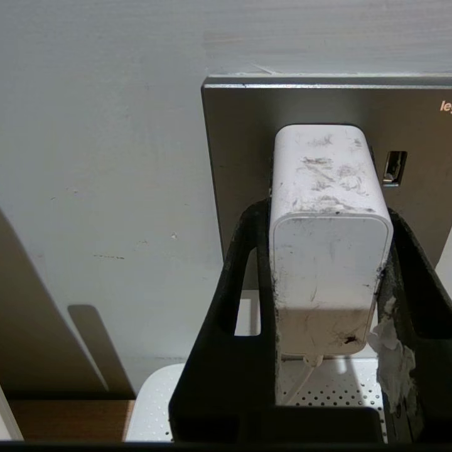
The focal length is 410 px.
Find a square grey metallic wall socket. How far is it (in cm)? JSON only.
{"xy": [420, 115], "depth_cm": 12.3}
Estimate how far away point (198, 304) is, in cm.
20.1
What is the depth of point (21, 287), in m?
0.193
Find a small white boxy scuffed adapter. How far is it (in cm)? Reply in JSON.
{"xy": [331, 230], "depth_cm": 10.1}
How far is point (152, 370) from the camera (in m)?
0.244
